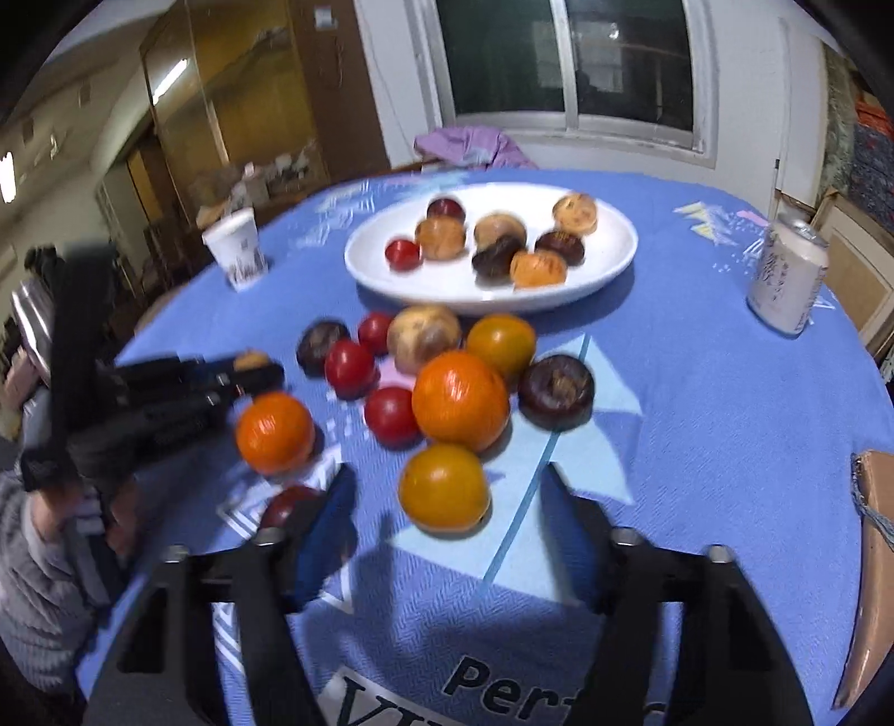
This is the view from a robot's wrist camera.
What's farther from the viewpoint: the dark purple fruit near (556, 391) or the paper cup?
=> the paper cup
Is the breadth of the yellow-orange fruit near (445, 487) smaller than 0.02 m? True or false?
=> false
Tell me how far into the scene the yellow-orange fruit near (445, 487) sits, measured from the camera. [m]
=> 0.125 m
